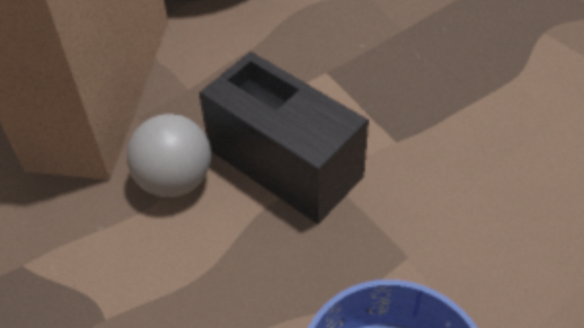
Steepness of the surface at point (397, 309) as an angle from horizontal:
82 degrees
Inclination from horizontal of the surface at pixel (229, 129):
90 degrees
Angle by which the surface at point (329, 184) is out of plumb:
0 degrees
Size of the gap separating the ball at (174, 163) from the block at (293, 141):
0.5 centimetres
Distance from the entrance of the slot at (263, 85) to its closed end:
1.2 centimetres
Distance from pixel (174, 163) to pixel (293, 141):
5.5 centimetres
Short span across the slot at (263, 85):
1.7 centimetres
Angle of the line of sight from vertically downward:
38 degrees
